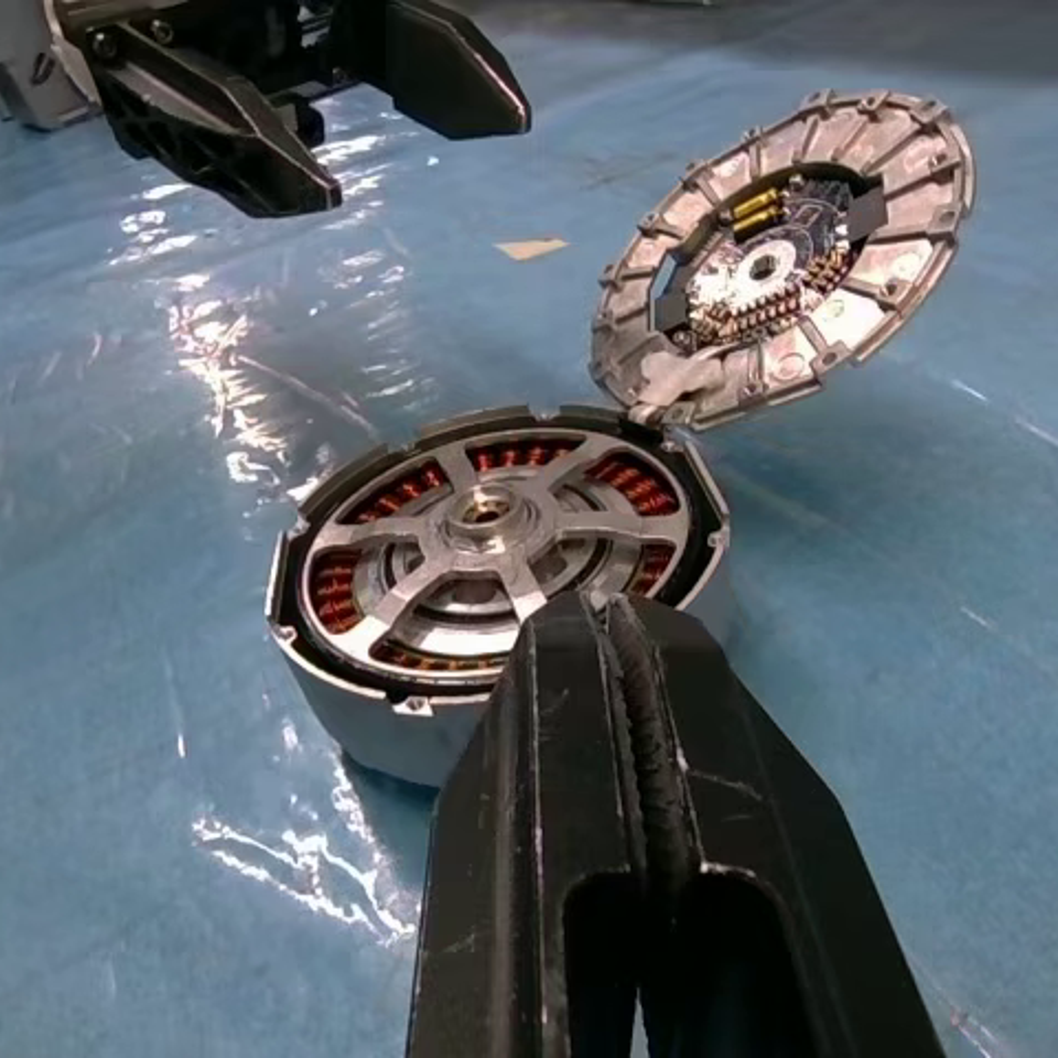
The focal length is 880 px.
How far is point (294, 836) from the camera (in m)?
0.164
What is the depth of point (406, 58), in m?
0.224
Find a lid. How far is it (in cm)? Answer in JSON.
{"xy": [801, 243], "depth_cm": 19.9}
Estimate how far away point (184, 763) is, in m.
0.183
